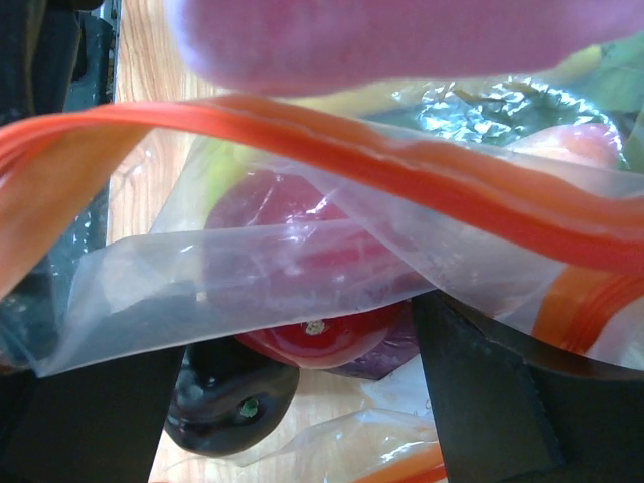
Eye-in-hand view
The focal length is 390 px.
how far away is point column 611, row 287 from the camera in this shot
Approx. 96 mm
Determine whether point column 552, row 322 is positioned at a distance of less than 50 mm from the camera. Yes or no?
No
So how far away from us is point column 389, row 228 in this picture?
Approx. 100 mm
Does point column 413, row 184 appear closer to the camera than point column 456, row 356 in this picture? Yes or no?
Yes
